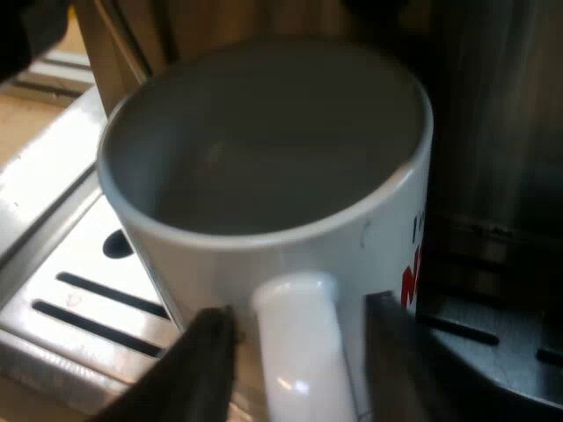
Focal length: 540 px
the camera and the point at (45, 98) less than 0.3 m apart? no
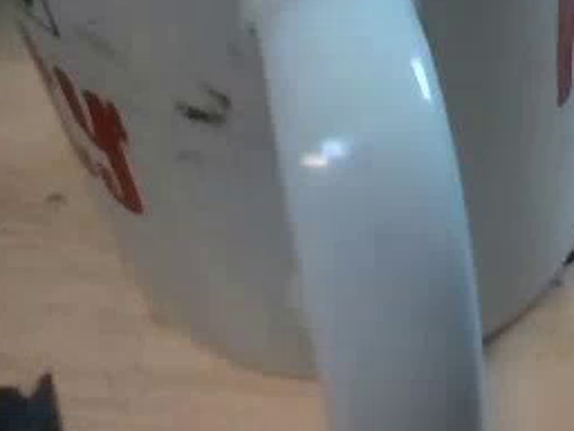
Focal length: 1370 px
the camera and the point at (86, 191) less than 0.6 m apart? yes
